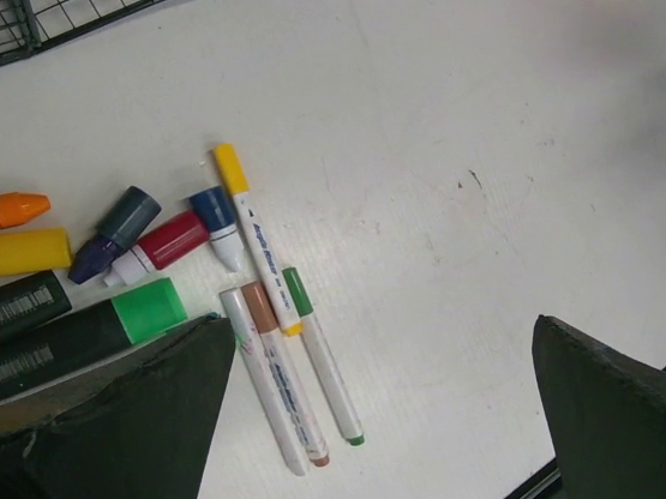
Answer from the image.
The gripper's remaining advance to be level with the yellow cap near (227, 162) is 161 mm.
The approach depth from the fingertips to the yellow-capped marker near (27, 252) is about 85 mm.
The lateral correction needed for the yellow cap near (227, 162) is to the left.
